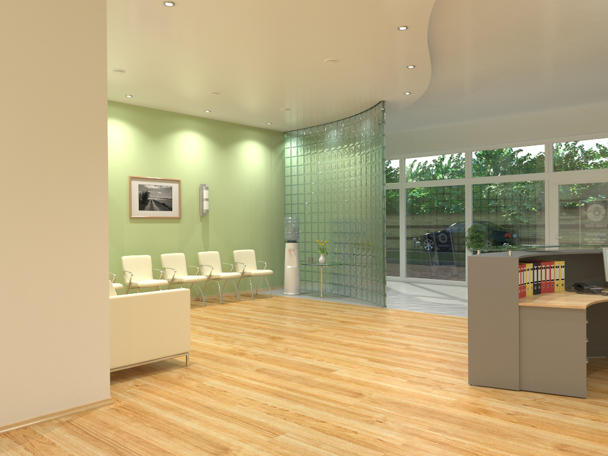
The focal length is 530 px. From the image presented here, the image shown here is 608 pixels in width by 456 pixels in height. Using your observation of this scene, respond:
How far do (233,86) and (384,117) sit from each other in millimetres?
2514

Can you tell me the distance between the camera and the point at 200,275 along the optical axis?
8904 mm

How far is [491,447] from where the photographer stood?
10.4 feet

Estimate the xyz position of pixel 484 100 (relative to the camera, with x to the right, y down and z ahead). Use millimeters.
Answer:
(3140, -2222, 9146)

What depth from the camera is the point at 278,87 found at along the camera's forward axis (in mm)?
7650

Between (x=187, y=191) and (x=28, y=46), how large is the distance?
593 cm

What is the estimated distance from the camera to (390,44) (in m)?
5.87

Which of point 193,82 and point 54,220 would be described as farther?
point 193,82

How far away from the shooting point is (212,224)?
9.87m

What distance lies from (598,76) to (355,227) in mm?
4455

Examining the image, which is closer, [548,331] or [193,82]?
[548,331]

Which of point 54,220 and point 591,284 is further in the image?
point 591,284

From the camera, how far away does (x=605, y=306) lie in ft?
17.3

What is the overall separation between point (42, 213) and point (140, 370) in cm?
195

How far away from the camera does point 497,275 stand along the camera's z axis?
14.0ft

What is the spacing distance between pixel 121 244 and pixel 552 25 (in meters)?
6.76

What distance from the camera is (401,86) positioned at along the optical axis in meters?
7.64

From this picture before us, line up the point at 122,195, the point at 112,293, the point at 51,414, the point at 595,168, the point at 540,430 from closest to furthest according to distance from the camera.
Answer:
the point at 540,430
the point at 51,414
the point at 112,293
the point at 122,195
the point at 595,168

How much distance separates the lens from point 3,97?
345cm

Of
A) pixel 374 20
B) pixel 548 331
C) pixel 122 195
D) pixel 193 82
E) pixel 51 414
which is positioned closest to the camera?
pixel 51 414

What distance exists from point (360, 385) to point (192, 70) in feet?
14.9

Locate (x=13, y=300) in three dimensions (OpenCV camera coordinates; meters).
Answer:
(-1.93, 0.48, 3.49)

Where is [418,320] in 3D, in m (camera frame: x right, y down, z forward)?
(1.61, 1.30, 7.39)
